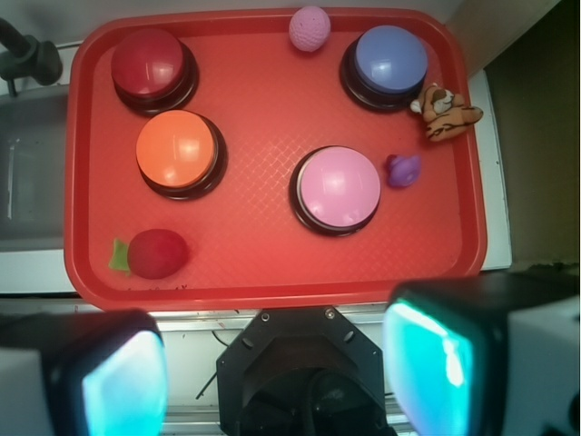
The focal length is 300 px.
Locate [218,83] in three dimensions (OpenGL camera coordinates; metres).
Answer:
(-0.059, 0.143, -0.303)

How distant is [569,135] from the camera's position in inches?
9.00

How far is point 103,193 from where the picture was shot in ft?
0.955

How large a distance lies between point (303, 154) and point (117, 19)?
0.796 ft

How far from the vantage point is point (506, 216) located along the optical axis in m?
0.305

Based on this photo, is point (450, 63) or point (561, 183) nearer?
point (561, 183)

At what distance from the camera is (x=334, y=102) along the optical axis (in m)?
0.304

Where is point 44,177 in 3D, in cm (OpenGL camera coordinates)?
(-24.1, 4.6, -29.5)

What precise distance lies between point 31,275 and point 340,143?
0.342 m

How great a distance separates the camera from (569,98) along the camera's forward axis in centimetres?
22.3

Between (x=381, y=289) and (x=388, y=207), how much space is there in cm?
8.1

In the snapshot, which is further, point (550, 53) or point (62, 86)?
point (62, 86)

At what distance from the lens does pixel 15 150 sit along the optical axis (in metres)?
0.297

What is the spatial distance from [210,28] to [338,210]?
0.757 feet

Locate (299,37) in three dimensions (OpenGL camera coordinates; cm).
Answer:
(2.3, 18.2, -28.7)

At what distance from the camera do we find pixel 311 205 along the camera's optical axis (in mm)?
261

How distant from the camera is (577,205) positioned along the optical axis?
22.7cm

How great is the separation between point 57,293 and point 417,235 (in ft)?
1.200

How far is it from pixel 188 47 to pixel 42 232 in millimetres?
239

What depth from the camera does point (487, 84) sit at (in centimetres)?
31.6

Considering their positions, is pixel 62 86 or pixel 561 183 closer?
pixel 561 183
